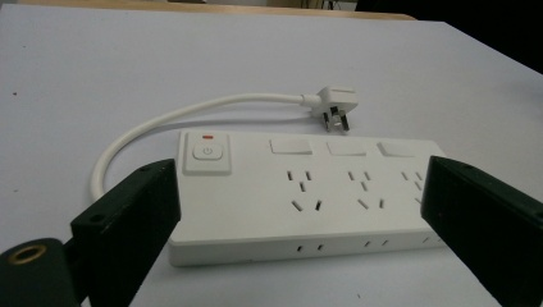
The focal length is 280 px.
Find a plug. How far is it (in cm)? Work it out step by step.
Position in the image: (334, 101)
Edges: (330, 86), (330, 125)
Size in pixels = 125 - 86 = 39 px
Physical size ≈ 3.6 cm
Depth = focal length · physical size / size in pixels = 280 · 3.6 / 39 = 25.8 cm
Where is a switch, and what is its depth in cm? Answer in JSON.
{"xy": [286, 146], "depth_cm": 19.7}
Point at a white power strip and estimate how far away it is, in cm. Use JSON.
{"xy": [288, 196], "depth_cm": 16.9}
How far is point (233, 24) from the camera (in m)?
0.401
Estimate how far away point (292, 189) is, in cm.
17.3
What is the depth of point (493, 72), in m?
0.477
